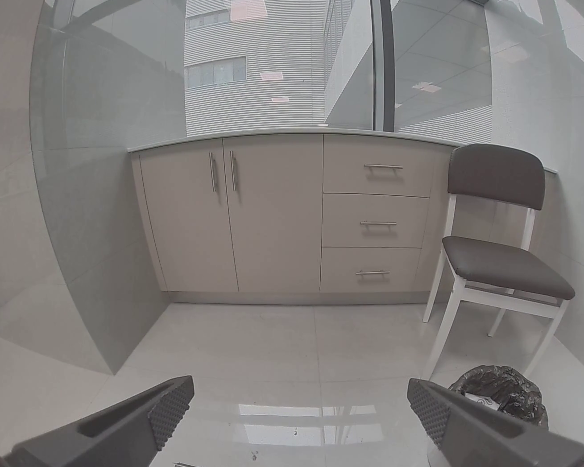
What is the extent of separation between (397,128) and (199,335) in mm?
1521

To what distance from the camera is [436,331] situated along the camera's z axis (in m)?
0.865

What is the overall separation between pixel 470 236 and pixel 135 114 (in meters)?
1.591

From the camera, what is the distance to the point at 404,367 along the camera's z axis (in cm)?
69.6

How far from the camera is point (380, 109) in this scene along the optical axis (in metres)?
1.177

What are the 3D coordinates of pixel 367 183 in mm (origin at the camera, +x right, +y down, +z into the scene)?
(291, -196, 868)

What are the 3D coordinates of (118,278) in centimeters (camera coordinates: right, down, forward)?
(-67.5, 15.2, 75.0)

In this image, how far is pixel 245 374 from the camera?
70.2 cm

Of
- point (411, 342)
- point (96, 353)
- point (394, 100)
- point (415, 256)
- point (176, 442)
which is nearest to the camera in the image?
point (176, 442)

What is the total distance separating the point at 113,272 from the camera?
731 mm

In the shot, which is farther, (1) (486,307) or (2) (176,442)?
(1) (486,307)

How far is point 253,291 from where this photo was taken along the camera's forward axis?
3.372ft

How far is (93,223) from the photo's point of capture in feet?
2.114

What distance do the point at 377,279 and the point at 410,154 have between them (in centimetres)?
55.4

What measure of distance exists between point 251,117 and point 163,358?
1311 mm

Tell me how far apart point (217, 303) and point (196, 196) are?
0.564m

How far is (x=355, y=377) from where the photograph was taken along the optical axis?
0.675m

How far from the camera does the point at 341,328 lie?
932mm

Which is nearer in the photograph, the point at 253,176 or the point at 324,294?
the point at 253,176

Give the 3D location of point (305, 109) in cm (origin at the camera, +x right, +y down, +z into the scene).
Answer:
(7.3, -70.9, 125.2)

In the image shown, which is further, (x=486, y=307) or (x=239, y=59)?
(x=239, y=59)

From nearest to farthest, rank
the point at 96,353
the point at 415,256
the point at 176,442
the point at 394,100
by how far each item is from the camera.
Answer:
the point at 176,442 → the point at 96,353 → the point at 415,256 → the point at 394,100

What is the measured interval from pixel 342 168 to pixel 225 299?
2.708 feet
